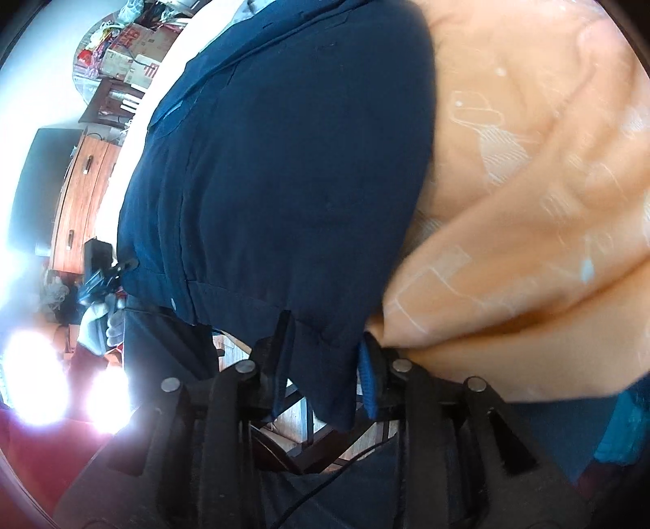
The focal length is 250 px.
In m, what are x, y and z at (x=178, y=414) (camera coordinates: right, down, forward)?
(-0.043, 0.044, 0.057)

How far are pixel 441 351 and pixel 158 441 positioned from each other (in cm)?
10.9

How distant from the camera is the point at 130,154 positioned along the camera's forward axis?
547mm

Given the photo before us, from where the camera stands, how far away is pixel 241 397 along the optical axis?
0.071 m

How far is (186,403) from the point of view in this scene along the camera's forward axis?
0.211ft

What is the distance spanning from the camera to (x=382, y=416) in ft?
0.236

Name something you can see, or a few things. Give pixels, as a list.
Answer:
- dark navy fabric garment (284, 171)

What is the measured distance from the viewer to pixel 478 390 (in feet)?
0.218

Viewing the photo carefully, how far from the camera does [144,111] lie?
596 mm

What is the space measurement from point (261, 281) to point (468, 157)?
0.143m

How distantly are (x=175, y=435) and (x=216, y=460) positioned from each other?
0.016 meters

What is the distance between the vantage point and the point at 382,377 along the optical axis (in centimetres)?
8.4

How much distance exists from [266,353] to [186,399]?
0.123 feet

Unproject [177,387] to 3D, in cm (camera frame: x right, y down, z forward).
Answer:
(-4.8, 4.0, 6.8)

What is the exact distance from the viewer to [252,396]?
2.89 inches
